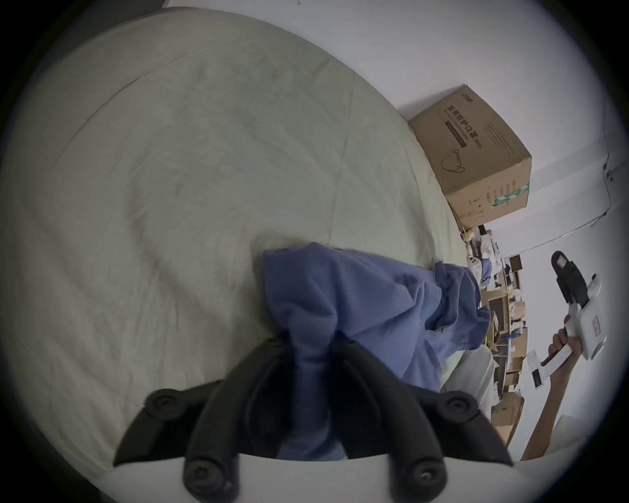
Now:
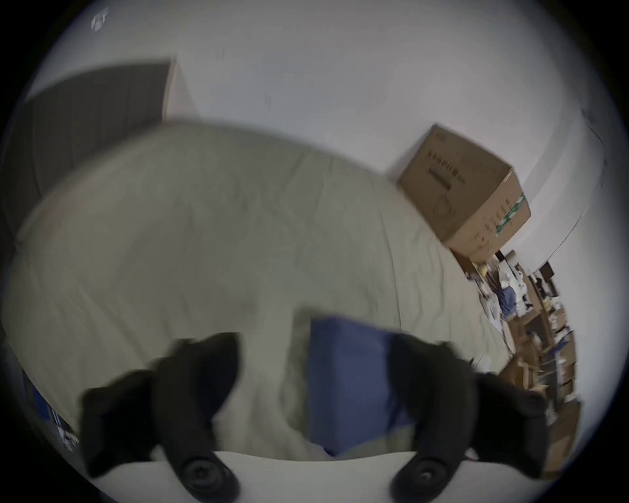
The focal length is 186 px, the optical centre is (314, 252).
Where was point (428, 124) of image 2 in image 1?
[456, 83]
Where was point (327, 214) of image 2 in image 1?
[362, 118]
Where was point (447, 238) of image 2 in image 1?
[449, 191]
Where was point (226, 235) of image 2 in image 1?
[252, 94]
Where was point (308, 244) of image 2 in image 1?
[352, 139]
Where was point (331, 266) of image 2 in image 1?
[376, 171]
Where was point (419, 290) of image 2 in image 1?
[437, 229]
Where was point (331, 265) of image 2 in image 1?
[376, 171]
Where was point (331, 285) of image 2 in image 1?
[380, 192]
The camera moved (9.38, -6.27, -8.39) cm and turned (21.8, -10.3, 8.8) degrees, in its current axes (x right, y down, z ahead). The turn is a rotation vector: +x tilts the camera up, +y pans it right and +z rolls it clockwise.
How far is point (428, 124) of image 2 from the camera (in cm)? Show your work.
Same point in image 1: (456, 83)
Lens distortion: too large to triangulate
Estimated depth ≈ 81.5 cm
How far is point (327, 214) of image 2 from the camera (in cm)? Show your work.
Same point in image 1: (362, 118)
Lens distortion: too large to triangulate
Estimated depth ≈ 45.3 cm
